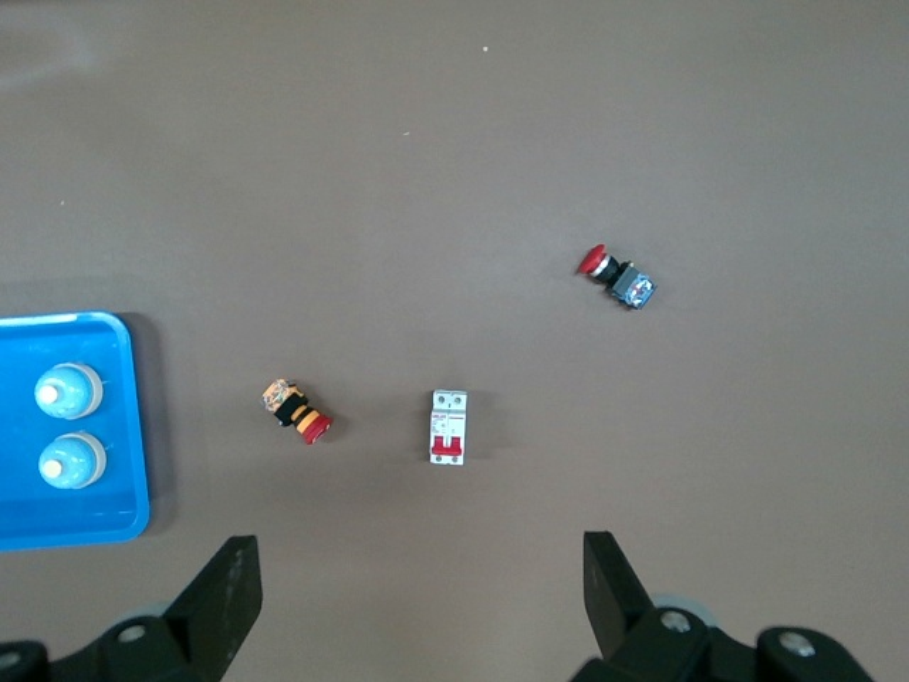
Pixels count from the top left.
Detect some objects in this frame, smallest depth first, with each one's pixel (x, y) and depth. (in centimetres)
- white circuit breaker: [449, 414], 57.5 cm
- light blue bottle: [66, 391], 59.8 cm
- light blue bottle: [73, 461], 60.5 cm
- blue plastic tray: [33, 515], 64.8 cm

